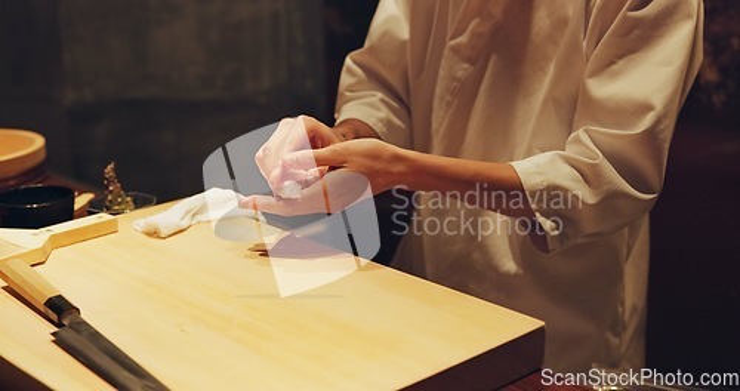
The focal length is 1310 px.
Can you tell how far the folded napkin near (x=196, y=212) is from the camera? Answer in feet. Tell me briefly.
Answer: The camera is 5.2 ft from the folded napkin near (x=196, y=212).
Please give distance of the surface at (x=646, y=67) from the folded napkin near (x=196, y=212). Answer in feet. Tell me briefly.
Answer: About 1.8 ft, straight-line.
How far from the camera would you say the surface at (x=231, y=206) is? Answer in feet. Tell me briefly.
Answer: About 5.3 ft from the camera.
